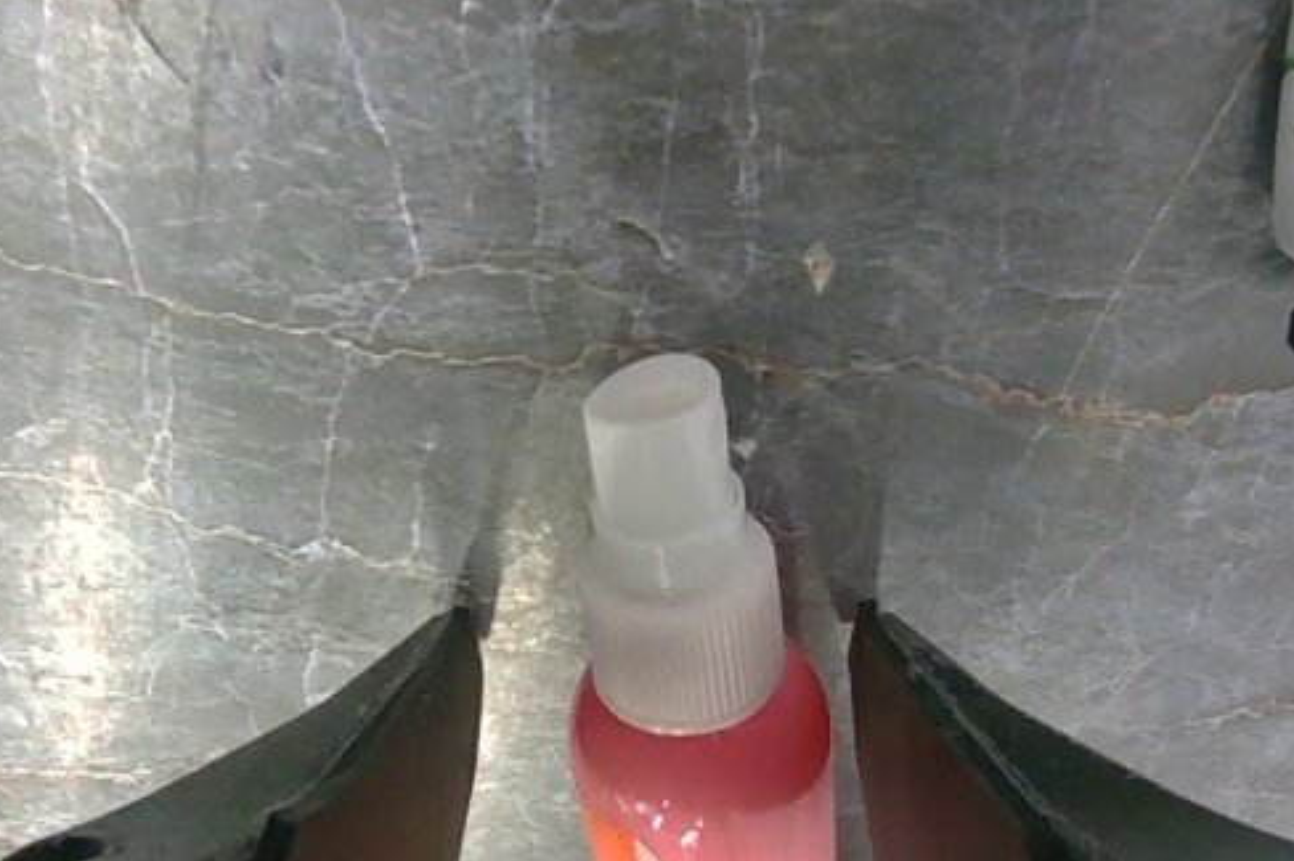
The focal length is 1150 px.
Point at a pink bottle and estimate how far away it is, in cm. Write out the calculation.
Pixel: (701, 713)
Opposite edges: (572, 739), (827, 730)
Size in pixels = √((827 − 572)² + (739 − 730)²) = 255 px
Physical size ≈ 3.1 cm
Distance from the camera = focal length × physical size ÷ size in pixels = 1150 × 3.1 ÷ 255 = 14.0 cm
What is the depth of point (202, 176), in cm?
11.4
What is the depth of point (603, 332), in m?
0.127
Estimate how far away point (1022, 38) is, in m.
0.108
